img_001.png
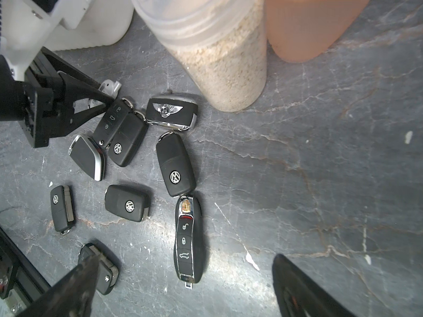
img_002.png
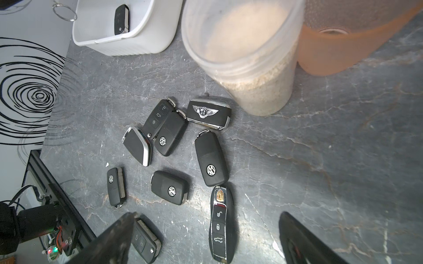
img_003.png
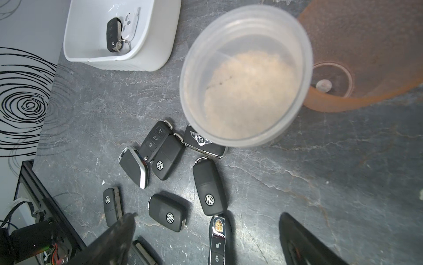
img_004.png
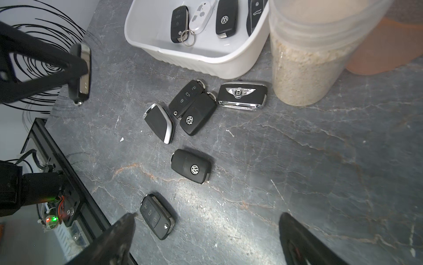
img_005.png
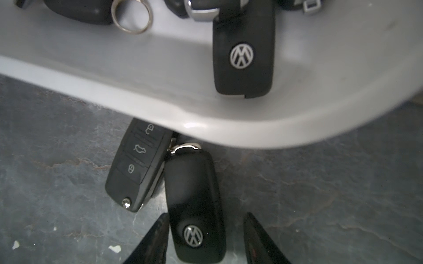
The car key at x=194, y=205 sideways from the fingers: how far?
Left 8 millimetres.
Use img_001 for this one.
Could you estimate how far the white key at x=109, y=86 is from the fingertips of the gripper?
238 millimetres.
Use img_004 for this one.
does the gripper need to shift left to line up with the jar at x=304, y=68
No.
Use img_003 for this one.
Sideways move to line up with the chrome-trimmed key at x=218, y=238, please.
Right 13 millimetres.
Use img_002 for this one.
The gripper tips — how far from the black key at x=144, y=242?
193 millimetres.
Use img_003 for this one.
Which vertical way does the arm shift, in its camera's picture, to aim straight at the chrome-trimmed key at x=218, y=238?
Down.
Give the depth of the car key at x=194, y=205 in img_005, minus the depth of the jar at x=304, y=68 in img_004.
-22 millimetres.
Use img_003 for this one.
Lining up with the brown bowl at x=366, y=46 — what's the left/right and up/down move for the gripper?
Right 129 millimetres; up 92 millimetres.
